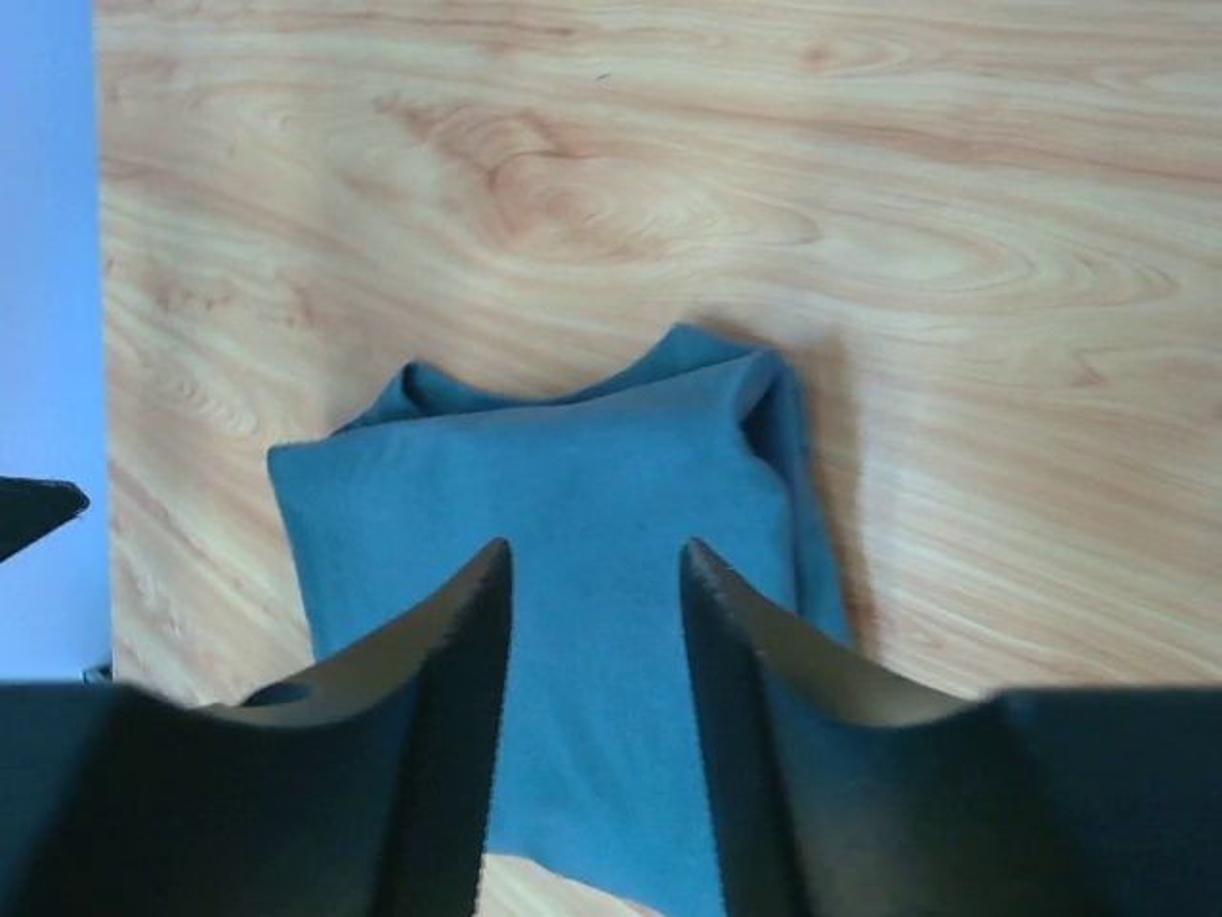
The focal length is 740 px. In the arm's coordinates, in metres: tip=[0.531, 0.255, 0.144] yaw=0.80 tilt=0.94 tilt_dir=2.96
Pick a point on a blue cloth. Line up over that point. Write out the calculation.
Blue cloth: at (596, 478)
Going straight down, the gripper lands at: (781, 492)
Gap right in the image ≈ -0.067 m
Gap up in the image ≈ -0.002 m
Image right, in the arm's axes = (cos(yaw), sin(yaw)) = (cos(0.80), sin(0.80)) = (0.697, 0.717)
Image up, in the arm's axes = (-sin(yaw), cos(yaw)) = (-0.717, 0.697)
Move = gap right × image right + gap up × image up = -0.067 × (0.697, 0.717) + (-0.002) × (-0.717, 0.697) = (-0.045, -0.049) m
Goal = tip + move = (0.531, 0.255) + (-0.045, -0.049) = (0.486, 0.206) m
Distance to move = √((-0.045)² + (-0.049)²) = 0.067 m
Lined up already (within 0.02 m)? 0.067 ≥ 0.02, so no
